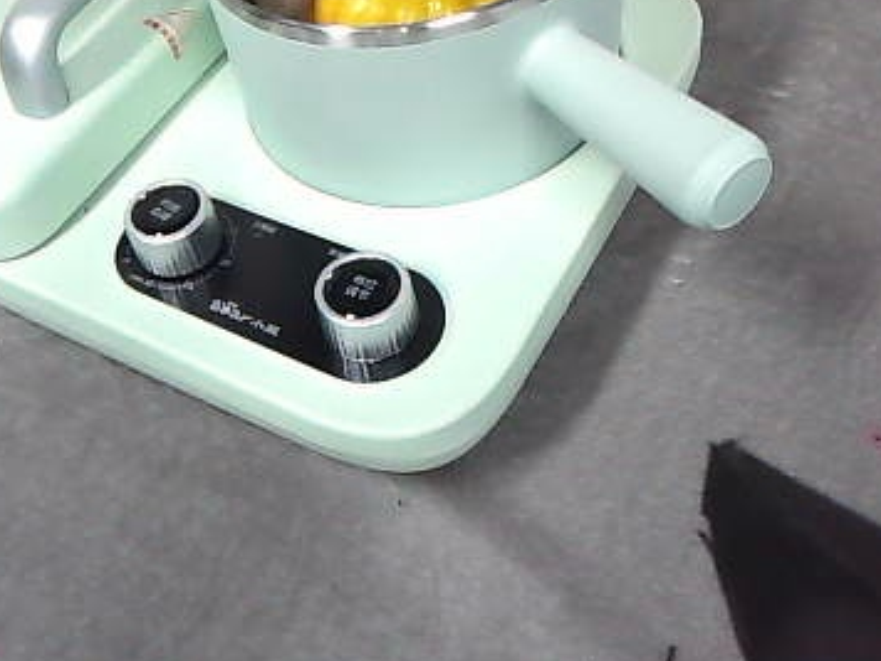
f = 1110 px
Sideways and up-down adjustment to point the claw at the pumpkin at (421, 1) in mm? right 38 millimeters; up 7 millimeters
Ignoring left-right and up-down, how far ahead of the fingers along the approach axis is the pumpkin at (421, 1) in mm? approx. 257 millimeters
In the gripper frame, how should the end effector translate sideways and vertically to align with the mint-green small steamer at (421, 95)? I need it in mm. right 40 millimeters; down 25 millimeters
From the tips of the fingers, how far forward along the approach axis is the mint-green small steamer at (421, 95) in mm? approx. 260 millimeters
